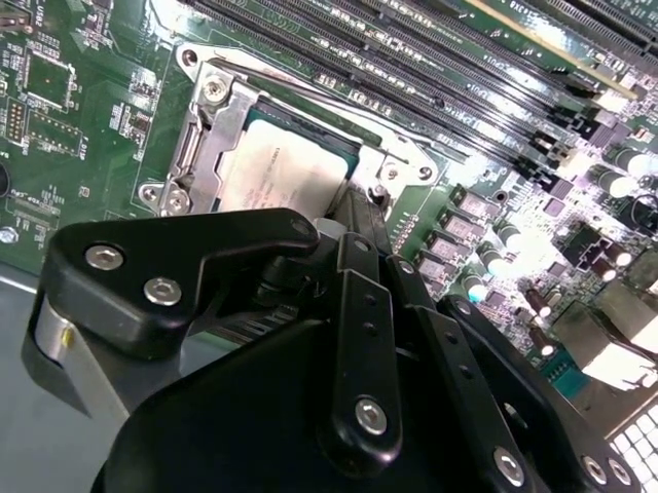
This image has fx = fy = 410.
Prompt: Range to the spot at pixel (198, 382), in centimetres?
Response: approx. 6.5 centimetres

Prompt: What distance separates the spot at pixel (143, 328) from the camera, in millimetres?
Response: approx. 68 millimetres

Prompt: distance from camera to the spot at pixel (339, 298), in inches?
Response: approx. 3.6 inches

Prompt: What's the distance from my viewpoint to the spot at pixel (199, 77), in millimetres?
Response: approx. 141 millimetres

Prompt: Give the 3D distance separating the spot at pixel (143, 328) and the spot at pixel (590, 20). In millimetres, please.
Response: approx. 155 millimetres

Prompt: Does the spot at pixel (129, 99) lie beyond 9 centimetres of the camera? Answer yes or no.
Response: yes

